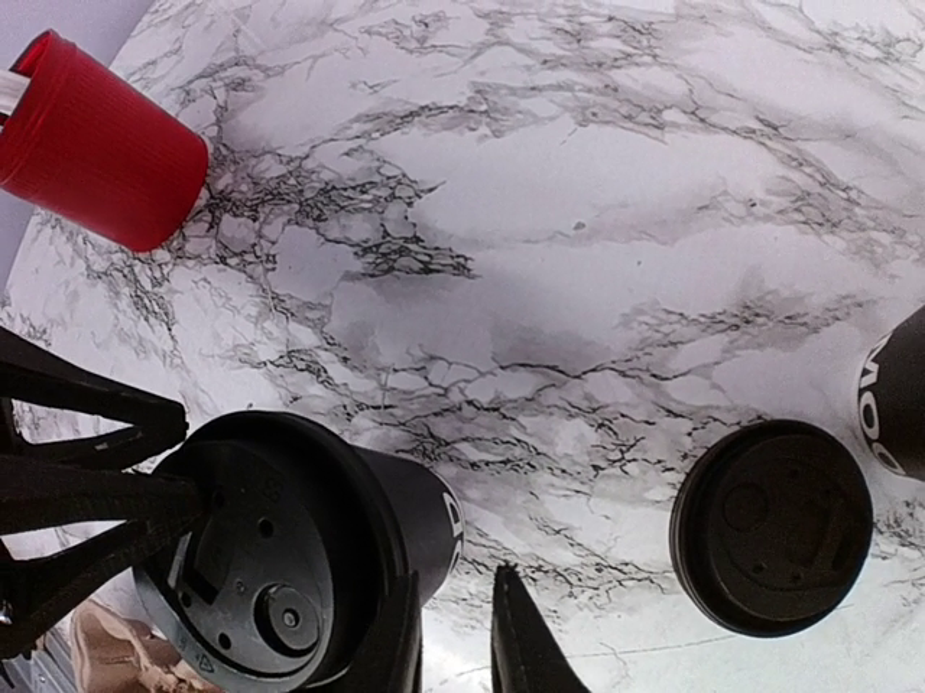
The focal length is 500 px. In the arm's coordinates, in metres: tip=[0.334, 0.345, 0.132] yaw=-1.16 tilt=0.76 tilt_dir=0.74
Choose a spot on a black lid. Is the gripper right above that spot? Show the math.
Black lid: pixel (772, 516)
Where the gripper would land: (536, 526)
Error right in the image ≈ 0.095 m
Error up in the image ≈ 0.000 m
Image right, in the arm's axes = (cos(yaw), sin(yaw)) = (cos(-1.16), sin(-1.16)) = (0.399, -0.917)
Image up, in the arm's axes = (-sin(yaw), cos(yaw)) = (0.917, 0.399)
Move = error right * image right + error up * image up = 0.095 * (0.399, -0.917) + 0.000 * (0.917, 0.399) = (0.038, -0.087) m
Goal = tip + move = (0.334, 0.345) + (0.038, -0.087) = (0.372, 0.258) m
Length of the move = sqrt(0.038^2 + (-0.087)^2) = 0.095 m
Lined up (within 0.02 m)? 0.095 >= 0.02, so no
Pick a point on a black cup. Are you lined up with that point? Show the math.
Black cup: pixel (268, 598)
Where the gripper would land: (536, 526)
Error right in the image ≈ -0.049 m
Error up in the image ≈ -0.007 m
Image right, in the arm's axes = (cos(yaw), sin(yaw)) = (cos(-1.16), sin(-1.16)) = (0.399, -0.917)
Image up, in the arm's axes = (-sin(yaw), cos(yaw)) = (0.917, 0.399)
Move = error right * image right + error up * image up = -0.049 * (0.399, -0.917) + (-0.007) * (0.917, 0.399) = (-0.026, 0.042) m
Goal = tip + move = (0.334, 0.345) + (-0.026, 0.042) = (0.308, 0.387) m
Length of the move = sqrt((-0.026)^2 + 0.042^2) = 0.049 m
Lined up (within 0.02 m)? 0.049 >= 0.02, so no
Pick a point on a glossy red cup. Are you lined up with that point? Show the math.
Glossy red cup: pixel (91, 150)
Where the gripper would land: (536, 526)
Error right in the image ≈ -0.236 m
Error up in the image ≈ 0.202 m
Image right, in the arm's axes = (cos(yaw), sin(yaw)) = (cos(-1.16), sin(-1.16)) = (0.399, -0.917)
Image up, in the arm's axes = (-sin(yaw), cos(yaw)) = (0.917, 0.399)
Move = error right * image right + error up * image up = -0.236 * (0.399, -0.917) + 0.202 * (0.917, 0.399) = (0.091, 0.297) m
Goal = tip + move = (0.334, 0.345) + (0.091, 0.297) = (0.425, 0.642) m
Length of the move = sqrt(0.091^2 + 0.297^2) = 0.311 m
Lined up (within 0.02 m)? 0.311 >= 0.02, so no
